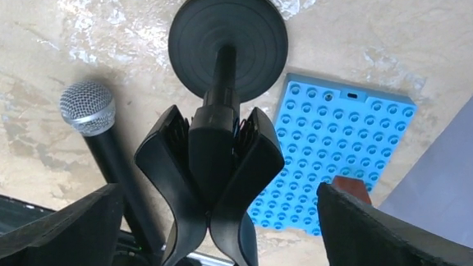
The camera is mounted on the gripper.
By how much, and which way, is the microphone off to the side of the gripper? With respect to the gripper tips, the lateral displacement of the microphone is 121 mm to the left.
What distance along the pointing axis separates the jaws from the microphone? Measured along the approach axis, the fingertips are short of the microphone by 172 mm.
